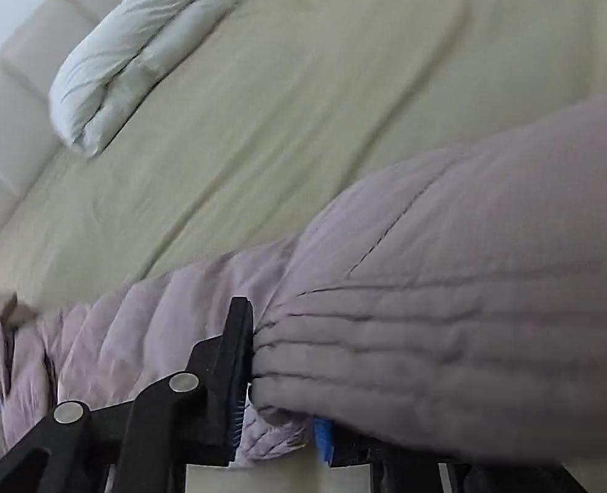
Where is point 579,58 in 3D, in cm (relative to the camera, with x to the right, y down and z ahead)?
(22.7, -14.3, 21.9)

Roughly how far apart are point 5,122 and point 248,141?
5.518ft

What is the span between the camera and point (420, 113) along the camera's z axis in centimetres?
29.2

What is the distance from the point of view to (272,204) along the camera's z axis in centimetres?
34.1

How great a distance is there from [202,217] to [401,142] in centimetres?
22.9

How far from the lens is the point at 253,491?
7.72 inches

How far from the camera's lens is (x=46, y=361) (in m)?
0.367

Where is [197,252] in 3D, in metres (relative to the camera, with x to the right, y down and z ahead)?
(-0.105, 0.006, 0.372)

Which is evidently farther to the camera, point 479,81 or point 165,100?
point 165,100

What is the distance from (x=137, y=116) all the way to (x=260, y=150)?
2.304 feet

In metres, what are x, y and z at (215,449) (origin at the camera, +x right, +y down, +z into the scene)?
(-0.017, 0.042, 0.068)

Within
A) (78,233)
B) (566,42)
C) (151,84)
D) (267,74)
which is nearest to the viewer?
(566,42)

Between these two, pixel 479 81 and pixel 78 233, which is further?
pixel 78 233

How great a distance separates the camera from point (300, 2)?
0.679m

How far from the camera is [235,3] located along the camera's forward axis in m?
1.009

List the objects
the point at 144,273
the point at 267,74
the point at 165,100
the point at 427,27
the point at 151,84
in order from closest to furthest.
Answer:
the point at 427,27
the point at 144,273
the point at 267,74
the point at 165,100
the point at 151,84

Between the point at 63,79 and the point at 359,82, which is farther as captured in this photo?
the point at 63,79

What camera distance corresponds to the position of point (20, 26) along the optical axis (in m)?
1.287

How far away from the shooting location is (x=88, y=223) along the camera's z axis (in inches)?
26.57

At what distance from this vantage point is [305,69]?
463mm

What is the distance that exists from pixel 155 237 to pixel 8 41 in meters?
1.832

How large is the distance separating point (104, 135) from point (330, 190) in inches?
34.97

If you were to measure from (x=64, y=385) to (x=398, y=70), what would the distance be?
17.83 inches
